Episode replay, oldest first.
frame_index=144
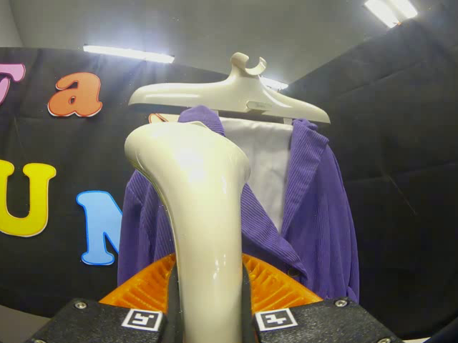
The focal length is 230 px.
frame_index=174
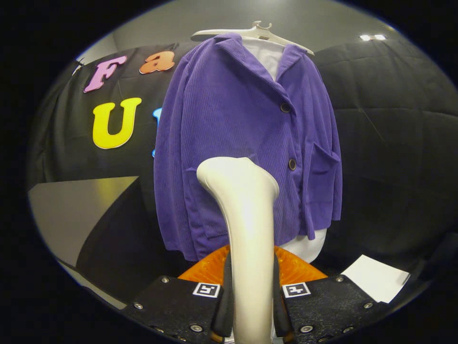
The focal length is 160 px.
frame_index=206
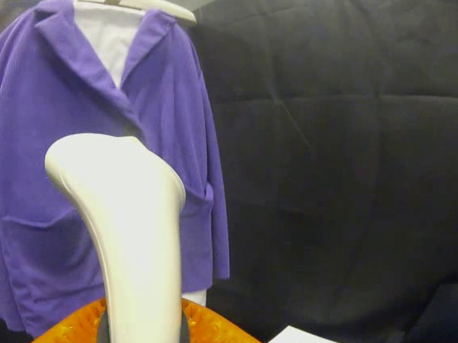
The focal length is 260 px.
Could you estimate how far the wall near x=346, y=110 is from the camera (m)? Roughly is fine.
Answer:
about 0.67 meters
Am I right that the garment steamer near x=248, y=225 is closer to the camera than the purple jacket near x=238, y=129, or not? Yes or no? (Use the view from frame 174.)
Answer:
yes
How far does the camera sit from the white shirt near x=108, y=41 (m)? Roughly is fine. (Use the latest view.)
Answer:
about 0.33 meters
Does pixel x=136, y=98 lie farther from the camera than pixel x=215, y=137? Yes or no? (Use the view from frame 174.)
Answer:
yes
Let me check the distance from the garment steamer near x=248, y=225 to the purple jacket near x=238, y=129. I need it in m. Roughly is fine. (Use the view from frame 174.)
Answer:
about 0.19 meters
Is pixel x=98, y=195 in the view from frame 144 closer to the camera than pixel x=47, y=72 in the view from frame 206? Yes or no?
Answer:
no
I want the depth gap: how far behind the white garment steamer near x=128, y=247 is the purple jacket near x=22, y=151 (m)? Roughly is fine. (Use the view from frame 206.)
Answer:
about 0.14 meters
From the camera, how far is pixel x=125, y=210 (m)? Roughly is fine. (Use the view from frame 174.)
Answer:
about 0.21 meters
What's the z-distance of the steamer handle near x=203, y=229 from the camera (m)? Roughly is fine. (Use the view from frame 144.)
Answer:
about 0.11 meters
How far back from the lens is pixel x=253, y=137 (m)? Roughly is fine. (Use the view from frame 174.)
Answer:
about 0.26 meters
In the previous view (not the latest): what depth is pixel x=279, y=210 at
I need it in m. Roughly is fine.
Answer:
about 0.25 meters
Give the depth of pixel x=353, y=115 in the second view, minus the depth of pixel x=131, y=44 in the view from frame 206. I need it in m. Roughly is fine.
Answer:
0.18 meters
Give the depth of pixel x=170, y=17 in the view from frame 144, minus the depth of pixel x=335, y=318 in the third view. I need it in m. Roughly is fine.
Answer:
1.08 meters
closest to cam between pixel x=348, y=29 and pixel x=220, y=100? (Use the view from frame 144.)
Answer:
pixel x=220, y=100
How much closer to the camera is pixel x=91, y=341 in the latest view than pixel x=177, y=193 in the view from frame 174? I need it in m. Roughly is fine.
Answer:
0.17 meters
